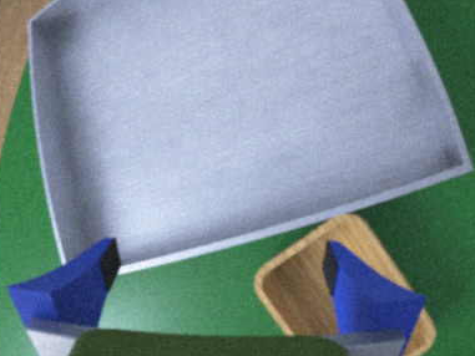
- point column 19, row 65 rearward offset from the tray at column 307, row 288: 114.5 cm
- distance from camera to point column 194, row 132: 24.6 cm
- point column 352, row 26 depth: 21.1 cm
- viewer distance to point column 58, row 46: 29.9 cm
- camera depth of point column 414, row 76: 19.8 cm
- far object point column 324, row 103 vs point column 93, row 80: point column 93, row 80
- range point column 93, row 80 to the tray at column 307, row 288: 24.0 cm
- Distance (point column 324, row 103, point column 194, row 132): 9.2 cm
